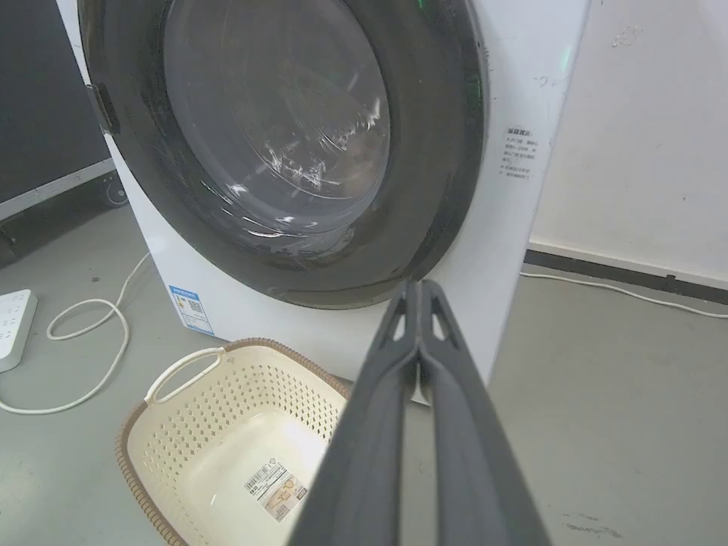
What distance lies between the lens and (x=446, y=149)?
31.2cm

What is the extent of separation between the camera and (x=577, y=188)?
809 millimetres

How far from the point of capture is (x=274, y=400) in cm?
64.5

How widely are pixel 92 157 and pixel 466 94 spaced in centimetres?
125.8

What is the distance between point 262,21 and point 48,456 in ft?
2.359

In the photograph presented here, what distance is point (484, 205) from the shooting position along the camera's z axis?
37.5 cm

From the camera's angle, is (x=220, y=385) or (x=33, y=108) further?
(x=33, y=108)

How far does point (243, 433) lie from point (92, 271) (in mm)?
703

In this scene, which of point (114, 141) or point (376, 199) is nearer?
point (376, 199)

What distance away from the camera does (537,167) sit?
13.00 inches

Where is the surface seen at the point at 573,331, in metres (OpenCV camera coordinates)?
(0.465, 0.130, 0.776)

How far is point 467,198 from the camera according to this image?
0.327m

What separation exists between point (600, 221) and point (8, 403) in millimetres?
1266

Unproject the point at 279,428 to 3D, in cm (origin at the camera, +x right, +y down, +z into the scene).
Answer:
(-13.9, 25.8, 63.2)

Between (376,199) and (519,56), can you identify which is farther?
(376,199)

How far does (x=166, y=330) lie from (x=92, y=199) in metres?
0.851

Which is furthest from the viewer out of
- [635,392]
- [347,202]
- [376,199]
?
[635,392]

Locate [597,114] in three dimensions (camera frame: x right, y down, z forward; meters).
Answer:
(0.486, -0.333, 0.710)

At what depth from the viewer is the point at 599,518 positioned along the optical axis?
0.488 metres

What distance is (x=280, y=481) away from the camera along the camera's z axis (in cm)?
56.3

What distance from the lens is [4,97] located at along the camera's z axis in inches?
36.59

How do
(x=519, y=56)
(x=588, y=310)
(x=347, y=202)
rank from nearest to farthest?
(x=519, y=56) → (x=347, y=202) → (x=588, y=310)

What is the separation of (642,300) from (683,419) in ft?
1.101
